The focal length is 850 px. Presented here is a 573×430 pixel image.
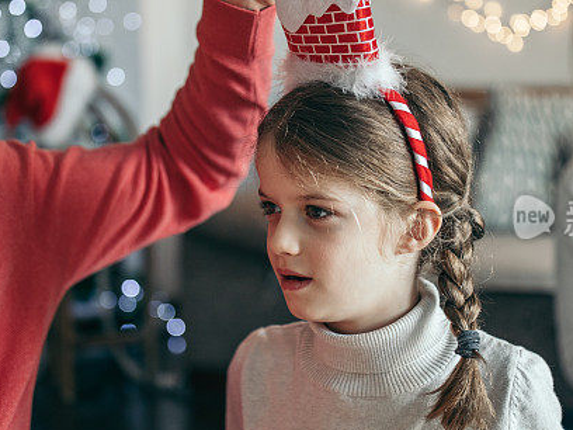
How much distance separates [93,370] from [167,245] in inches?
21.1

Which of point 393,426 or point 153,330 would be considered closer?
point 393,426

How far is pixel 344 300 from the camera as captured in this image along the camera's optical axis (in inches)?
31.5

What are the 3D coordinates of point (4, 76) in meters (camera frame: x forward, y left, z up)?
(3.04, 1.01, 0.50)

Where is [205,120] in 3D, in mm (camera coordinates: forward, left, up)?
(995, 95, 111)

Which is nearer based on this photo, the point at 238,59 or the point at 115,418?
the point at 238,59

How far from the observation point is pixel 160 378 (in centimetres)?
285

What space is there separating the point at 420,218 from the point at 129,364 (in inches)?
90.6

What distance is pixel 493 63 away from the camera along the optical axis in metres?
0.97

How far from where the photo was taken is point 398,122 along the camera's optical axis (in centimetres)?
80

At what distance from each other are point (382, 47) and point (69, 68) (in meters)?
2.08

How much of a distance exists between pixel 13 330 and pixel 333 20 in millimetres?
534

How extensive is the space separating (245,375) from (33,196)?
344 mm

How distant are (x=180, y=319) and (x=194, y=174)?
1.96 m

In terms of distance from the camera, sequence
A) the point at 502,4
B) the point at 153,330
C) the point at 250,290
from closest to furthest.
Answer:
the point at 502,4 < the point at 250,290 < the point at 153,330

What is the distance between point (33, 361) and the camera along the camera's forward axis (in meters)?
1.02

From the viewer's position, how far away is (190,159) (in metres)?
1.05

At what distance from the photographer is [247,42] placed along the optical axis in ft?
3.06

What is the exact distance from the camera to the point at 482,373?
2.68ft

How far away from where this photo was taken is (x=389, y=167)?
791 millimetres

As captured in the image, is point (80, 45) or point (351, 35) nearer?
point (351, 35)

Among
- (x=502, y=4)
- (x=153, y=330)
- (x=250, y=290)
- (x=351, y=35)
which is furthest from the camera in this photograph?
(x=153, y=330)

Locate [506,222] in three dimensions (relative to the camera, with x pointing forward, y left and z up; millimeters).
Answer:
(938, -240, -8)
